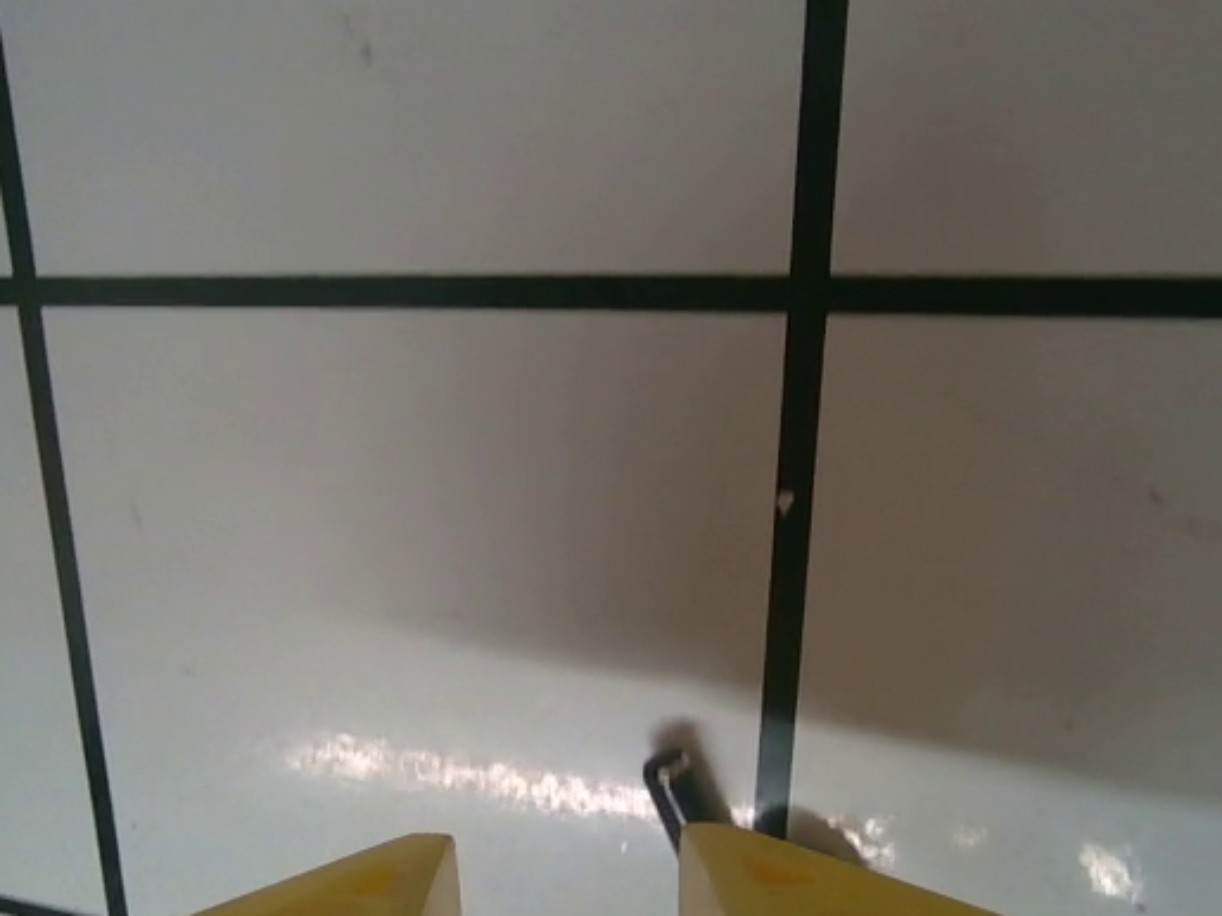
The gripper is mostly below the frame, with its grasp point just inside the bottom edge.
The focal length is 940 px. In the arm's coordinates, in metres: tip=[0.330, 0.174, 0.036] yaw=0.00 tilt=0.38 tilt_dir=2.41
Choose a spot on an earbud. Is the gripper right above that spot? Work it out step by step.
Earbud: at (660, 791)
Spot straight below the gripper: (621, 768)
Error right in the image ≈ 0.005 m
Error up in the image ≈ -0.002 m
Image right, in the arm's axes = (cos(yaw), sin(yaw)) = (cos(0.00), sin(0.00)) = (1.000, 0.000)
Image up, in the arm's axes = (-sin(yaw), cos(yaw)) = (0.000, 1.000)
Move = error right · image right + error up · image up = 0.005 · (1.000, 0.000) + (-0.002) · (0.000, 1.000) = (0.005, -0.002) m
Target = tip + move = (0.330, 0.174) + (0.005, -0.002) = (0.335, 0.172) m
Distance to move = √(0.005² + (-0.002)²) = 0.005 m
Lined up (within 0.02 m)? 0.005 < 0.02, so yes
